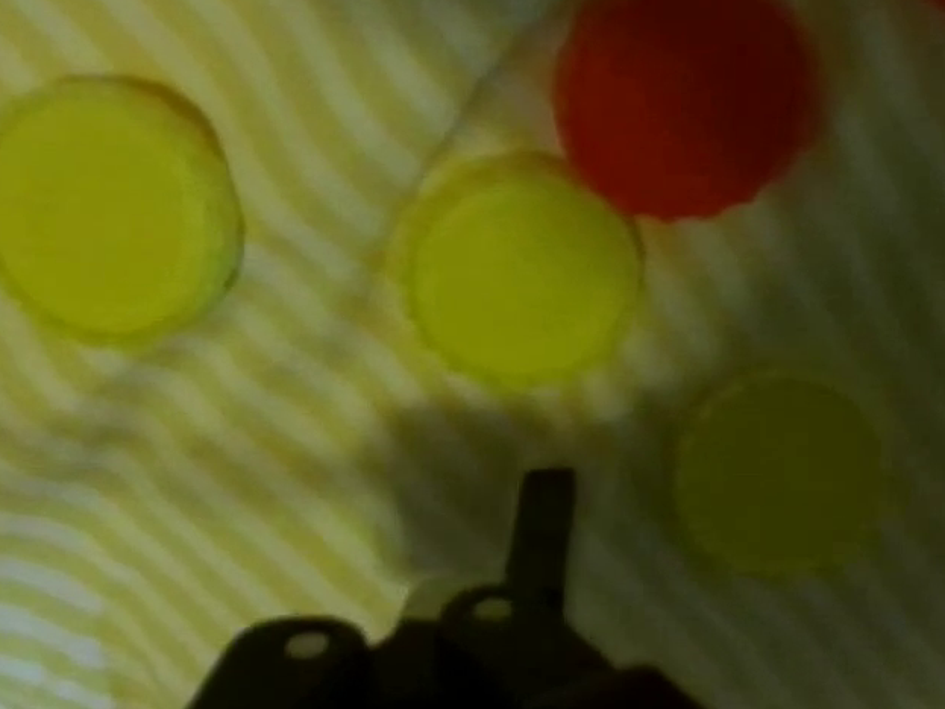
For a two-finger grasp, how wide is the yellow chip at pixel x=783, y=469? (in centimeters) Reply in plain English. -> The yellow chip at pixel x=783, y=469 has a width of 3cm.
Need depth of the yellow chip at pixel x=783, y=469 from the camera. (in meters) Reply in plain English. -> In camera coordinates, the yellow chip at pixel x=783, y=469 has a depth of 0.16m.
